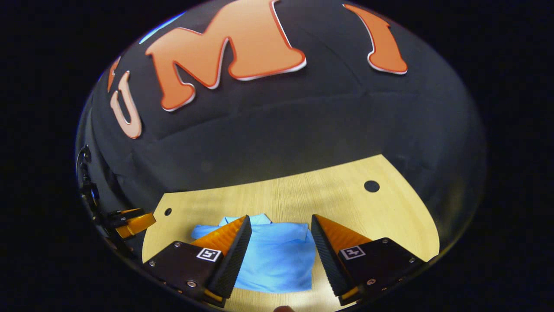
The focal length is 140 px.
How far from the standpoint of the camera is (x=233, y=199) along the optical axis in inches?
17.39

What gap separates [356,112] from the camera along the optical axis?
281 mm

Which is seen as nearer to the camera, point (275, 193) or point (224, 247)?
point (224, 247)

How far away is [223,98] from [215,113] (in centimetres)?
4.8

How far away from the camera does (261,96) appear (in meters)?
0.25

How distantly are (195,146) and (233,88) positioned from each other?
0.718 ft

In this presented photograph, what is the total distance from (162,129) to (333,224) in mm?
454

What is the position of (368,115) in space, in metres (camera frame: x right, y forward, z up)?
(0.232, 0.286, 0.129)

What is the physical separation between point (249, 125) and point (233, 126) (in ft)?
0.12

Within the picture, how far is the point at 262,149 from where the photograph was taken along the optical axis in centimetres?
36.6

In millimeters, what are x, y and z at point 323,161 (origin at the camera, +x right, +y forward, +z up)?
(144, 426, -7)

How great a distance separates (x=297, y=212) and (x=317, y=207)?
57 millimetres

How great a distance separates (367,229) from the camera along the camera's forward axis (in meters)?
0.24

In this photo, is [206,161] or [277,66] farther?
[206,161]

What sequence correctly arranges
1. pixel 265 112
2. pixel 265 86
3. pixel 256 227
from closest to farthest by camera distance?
pixel 265 86 < pixel 265 112 < pixel 256 227

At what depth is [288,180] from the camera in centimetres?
46.3

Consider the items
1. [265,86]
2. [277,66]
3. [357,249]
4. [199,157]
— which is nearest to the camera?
[357,249]

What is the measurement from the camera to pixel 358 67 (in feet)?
0.63

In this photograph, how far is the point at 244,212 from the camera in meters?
0.39

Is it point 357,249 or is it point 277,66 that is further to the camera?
point 277,66

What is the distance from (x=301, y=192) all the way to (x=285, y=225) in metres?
0.13

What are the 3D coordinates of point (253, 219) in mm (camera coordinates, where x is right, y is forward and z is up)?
(-68, 355, -191)

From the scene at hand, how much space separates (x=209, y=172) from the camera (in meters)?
0.43
